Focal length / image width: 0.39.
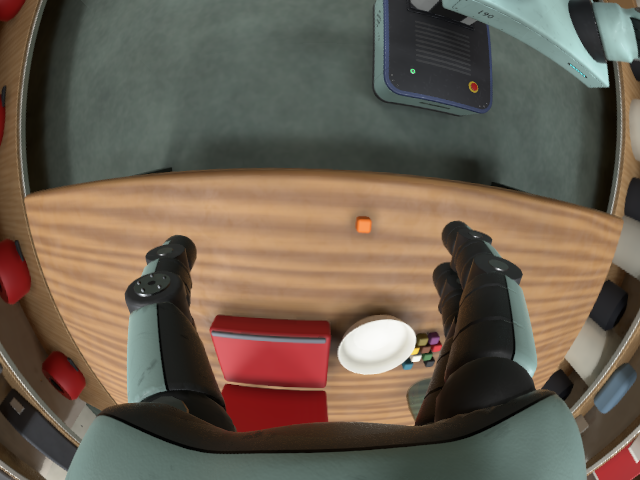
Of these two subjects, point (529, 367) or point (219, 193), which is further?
point (219, 193)

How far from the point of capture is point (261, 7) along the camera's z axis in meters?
0.795

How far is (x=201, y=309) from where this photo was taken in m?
0.440

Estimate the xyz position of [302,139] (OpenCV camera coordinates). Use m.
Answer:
(-0.078, -0.447, 1.053)

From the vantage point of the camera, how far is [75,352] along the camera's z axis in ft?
3.401

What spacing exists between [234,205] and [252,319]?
0.210 meters

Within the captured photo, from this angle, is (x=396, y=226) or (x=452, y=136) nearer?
(x=396, y=226)

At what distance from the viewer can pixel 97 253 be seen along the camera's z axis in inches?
15.45

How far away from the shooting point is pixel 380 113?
3.321 feet

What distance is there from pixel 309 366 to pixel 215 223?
30.8cm

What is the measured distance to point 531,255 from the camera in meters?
0.416

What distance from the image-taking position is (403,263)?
411 mm

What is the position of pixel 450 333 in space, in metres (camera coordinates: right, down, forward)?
(0.060, 0.043, 0.100)

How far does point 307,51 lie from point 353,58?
0.684 ft

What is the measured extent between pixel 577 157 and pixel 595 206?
587 mm

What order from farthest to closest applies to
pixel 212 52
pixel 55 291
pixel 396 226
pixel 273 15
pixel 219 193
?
pixel 212 52, pixel 273 15, pixel 55 291, pixel 396 226, pixel 219 193

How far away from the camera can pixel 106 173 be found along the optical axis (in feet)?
3.444

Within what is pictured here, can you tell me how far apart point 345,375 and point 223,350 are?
0.917ft

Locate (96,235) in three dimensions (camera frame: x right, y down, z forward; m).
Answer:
(-0.468, -0.009, 0.378)

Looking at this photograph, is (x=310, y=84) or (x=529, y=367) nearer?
(x=529, y=367)

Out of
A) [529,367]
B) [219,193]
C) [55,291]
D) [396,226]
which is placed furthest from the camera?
[55,291]

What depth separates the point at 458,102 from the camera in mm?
757

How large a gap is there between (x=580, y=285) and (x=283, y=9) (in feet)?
5.238
